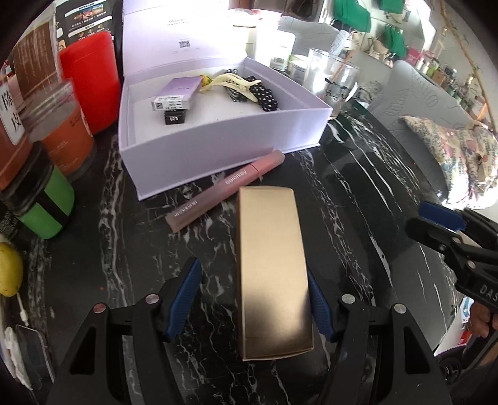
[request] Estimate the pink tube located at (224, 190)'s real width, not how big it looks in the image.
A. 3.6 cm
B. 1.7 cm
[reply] B. 1.7 cm
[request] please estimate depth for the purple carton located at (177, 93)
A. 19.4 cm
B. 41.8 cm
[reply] A. 19.4 cm
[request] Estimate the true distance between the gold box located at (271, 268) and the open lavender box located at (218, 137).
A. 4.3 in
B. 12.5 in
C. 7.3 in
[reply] A. 4.3 in
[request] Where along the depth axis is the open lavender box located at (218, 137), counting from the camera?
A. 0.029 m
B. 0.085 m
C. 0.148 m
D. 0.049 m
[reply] C. 0.148 m
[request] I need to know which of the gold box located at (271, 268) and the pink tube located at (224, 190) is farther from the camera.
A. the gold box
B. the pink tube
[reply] B. the pink tube
